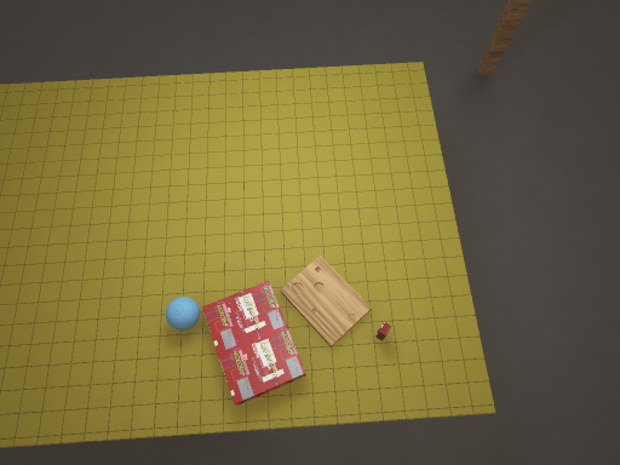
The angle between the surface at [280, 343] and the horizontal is 0 deg.
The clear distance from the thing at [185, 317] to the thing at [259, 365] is 0.8 cm.
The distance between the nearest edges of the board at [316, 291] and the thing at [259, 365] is 1.5 cm.
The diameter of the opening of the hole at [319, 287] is 2.2 cm.
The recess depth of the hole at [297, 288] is 0.6 cm.
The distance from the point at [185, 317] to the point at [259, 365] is 17.1 cm.
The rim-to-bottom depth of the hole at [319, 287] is 0.8 cm.
